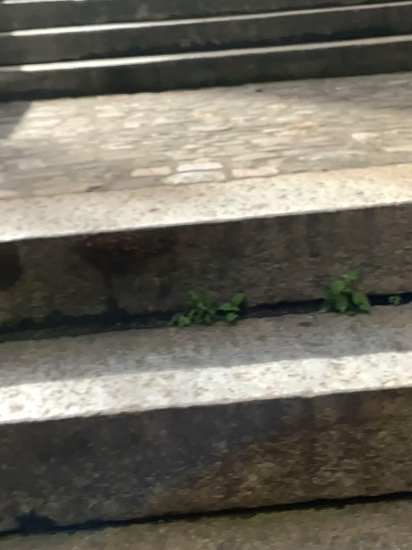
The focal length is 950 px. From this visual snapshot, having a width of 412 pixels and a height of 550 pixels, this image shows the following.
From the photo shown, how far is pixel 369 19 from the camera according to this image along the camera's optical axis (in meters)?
4.50

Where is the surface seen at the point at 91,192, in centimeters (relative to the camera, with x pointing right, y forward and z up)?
(-22, 182, 16)

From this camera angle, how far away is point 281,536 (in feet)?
4.26

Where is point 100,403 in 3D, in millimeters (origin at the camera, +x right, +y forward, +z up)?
(-143, 1310, -173)

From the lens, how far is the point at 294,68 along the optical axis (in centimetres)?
425

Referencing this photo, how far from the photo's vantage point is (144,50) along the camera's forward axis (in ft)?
14.6

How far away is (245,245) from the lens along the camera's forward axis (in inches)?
62.3

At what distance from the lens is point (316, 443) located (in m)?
1.35

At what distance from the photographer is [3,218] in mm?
1654

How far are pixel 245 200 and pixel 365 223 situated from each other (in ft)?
0.67

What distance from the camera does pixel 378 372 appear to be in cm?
135

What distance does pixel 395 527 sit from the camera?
130cm

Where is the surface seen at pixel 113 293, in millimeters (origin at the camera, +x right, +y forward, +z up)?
(-154, 1595, -30)
